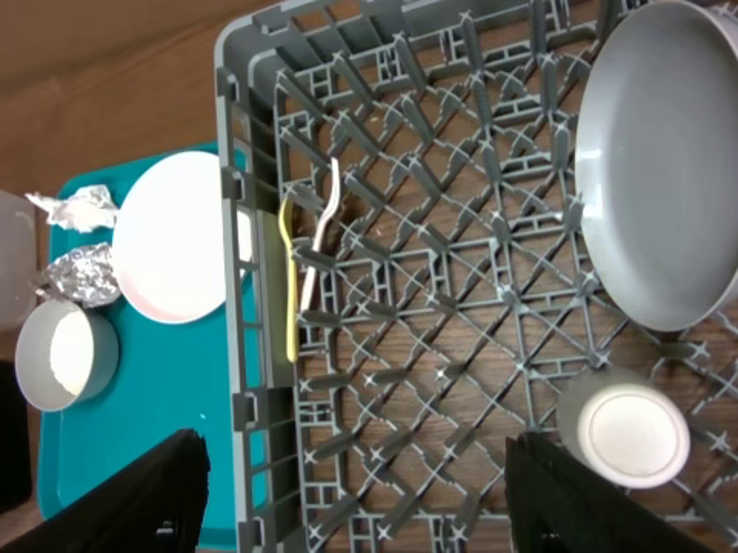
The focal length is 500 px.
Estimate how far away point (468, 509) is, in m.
0.395
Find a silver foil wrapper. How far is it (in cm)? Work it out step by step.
Pixel: (77, 275)
Edge pixels: (38, 288), (113, 271)
Size in the image = sqrt((113 - 38)^2 + (288 - 271)^2) = 77 px
Actual size: about 8.2 cm
Distance from the camera = focal length * actual size / size in the image = 500 * 8.2 / 77 = 53.2 cm
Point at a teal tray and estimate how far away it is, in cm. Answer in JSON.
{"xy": [166, 394], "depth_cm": 53.0}
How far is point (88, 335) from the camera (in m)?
0.564
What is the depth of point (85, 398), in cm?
53.8
